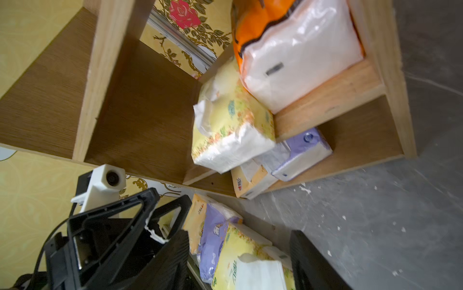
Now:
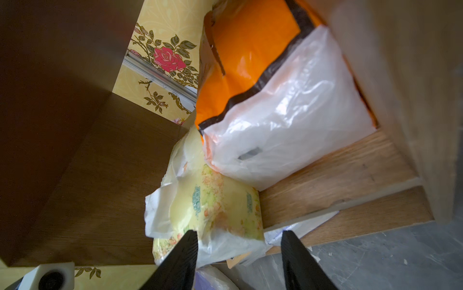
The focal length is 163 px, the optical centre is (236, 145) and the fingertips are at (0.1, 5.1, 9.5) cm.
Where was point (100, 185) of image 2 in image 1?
[137, 118]
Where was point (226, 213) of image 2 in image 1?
[252, 115]
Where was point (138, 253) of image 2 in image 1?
[167, 173]
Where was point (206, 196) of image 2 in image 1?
[239, 104]
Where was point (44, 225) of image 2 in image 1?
[102, 139]
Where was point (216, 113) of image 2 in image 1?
[255, 36]
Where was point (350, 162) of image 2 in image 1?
[342, 83]
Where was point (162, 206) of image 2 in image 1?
[206, 112]
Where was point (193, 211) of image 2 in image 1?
[229, 116]
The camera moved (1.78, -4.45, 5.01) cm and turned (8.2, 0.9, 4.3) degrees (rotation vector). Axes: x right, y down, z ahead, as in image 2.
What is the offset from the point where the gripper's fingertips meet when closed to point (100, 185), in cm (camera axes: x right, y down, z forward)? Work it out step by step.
In image 1: (137, 118)
Lens distortion: small, but non-square pixels can throw off triangulation
Depth by eye ≈ 23.5 cm
Right of the camera ≈ -19.7 cm
Down from the camera ≈ 5.3 cm
From the fingertips = (right, down, depth) - fingertips = (-19.7, 5.3, 23.5) - (0.1, 5.1, 9.5) = (-19.8, 0.2, 14.0) cm
Between the fingers? no
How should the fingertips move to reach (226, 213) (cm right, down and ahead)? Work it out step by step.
In image 1: (252, 115)
Lens distortion: small, but non-square pixels can throw off triangulation
Depth by eye ≈ 10.3 cm
Right of the camera ≈ -0.6 cm
Down from the camera ≈ 4.0 cm
From the fingertips = (right, down, depth) - fingertips = (-0.6, 4.0, 10.3) - (0.1, 5.1, 9.5) = (-0.7, -1.1, 0.8) cm
Between the fingers? maybe
